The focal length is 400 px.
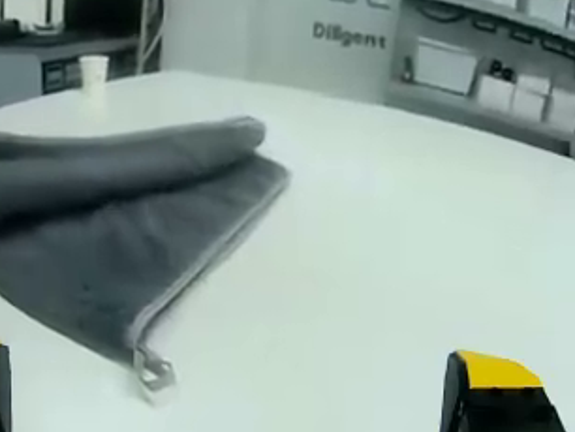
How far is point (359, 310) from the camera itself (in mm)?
308

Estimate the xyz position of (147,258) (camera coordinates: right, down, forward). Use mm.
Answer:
(-109, 35, 299)

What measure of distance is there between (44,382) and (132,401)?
55mm

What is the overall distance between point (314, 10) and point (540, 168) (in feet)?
7.190

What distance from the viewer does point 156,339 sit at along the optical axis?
0.246 meters

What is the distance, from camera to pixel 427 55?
213.4 cm

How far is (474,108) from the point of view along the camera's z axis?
2.098 m

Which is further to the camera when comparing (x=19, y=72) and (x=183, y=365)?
(x=19, y=72)

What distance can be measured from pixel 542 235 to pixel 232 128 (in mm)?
451

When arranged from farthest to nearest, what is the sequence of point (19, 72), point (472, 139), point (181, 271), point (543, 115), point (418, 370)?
point (543, 115) > point (19, 72) > point (472, 139) > point (181, 271) > point (418, 370)

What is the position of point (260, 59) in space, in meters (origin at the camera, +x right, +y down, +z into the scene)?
(-0.175, -1.135, 2.734)

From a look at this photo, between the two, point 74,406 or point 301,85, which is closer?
point 74,406

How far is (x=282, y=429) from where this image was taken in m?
0.203

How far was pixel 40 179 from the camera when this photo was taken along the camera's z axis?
11.84 inches

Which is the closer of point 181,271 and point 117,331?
point 117,331

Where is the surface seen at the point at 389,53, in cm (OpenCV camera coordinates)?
(58.0, -85.1, 197.9)

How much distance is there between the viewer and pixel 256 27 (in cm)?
261.6

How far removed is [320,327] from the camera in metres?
0.285

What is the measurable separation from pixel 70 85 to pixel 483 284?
241.6 cm

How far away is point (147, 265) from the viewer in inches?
11.42

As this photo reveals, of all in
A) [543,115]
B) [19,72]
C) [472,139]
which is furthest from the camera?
[543,115]

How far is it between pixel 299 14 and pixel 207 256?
266.0cm

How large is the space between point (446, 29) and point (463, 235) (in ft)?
7.964
